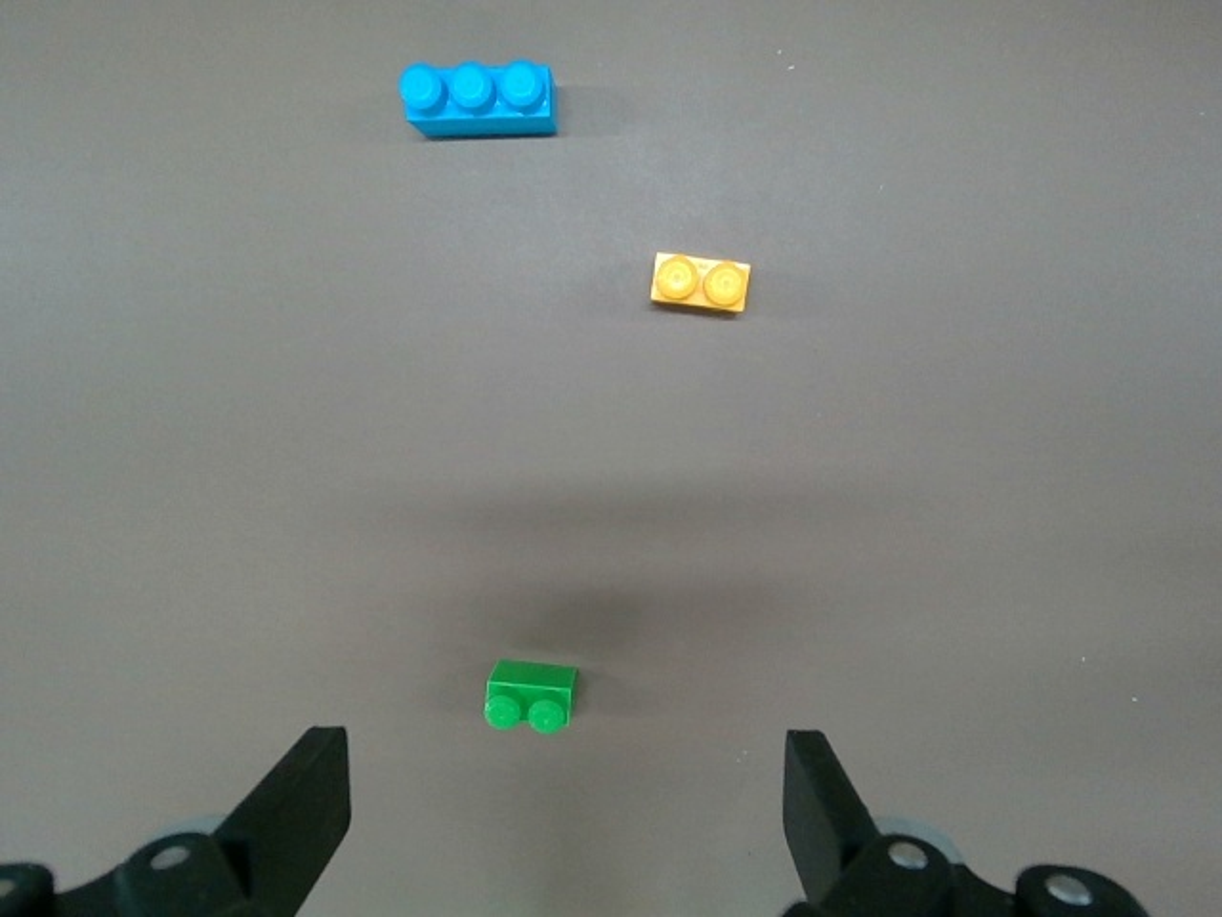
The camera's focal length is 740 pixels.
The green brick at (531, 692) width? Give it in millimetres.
63 millimetres, roughly.
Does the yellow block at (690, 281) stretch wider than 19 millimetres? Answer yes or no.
yes
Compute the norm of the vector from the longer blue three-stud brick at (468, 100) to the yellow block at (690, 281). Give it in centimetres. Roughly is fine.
Somewhere around 18 centimetres.
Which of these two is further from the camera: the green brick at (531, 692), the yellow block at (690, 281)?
The green brick is deeper.
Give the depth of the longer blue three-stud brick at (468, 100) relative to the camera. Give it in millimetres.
Somewhere near 462 millimetres.
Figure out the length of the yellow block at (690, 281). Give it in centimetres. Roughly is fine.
Approximately 6 centimetres.
